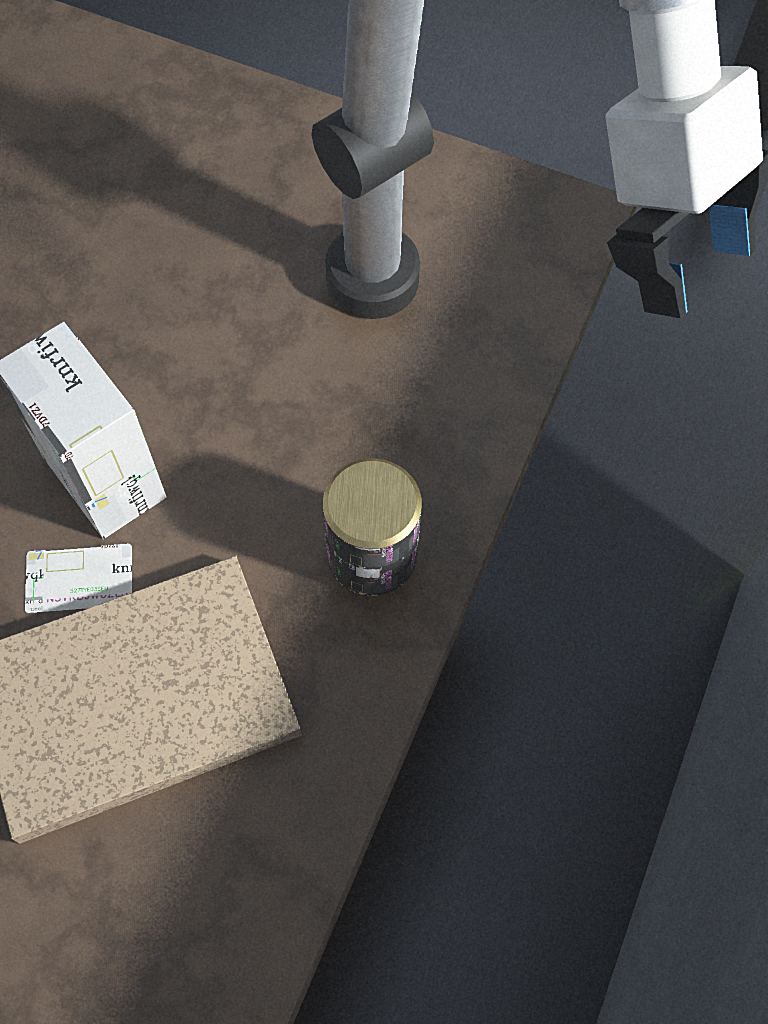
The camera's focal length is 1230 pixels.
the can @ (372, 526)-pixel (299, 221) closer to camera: the can @ (372, 526)
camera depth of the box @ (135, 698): 94 cm
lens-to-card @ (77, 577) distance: 100 cm
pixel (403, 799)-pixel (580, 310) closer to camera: pixel (580, 310)
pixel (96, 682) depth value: 94 cm
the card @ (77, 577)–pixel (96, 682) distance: 10 cm
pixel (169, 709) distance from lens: 94 cm
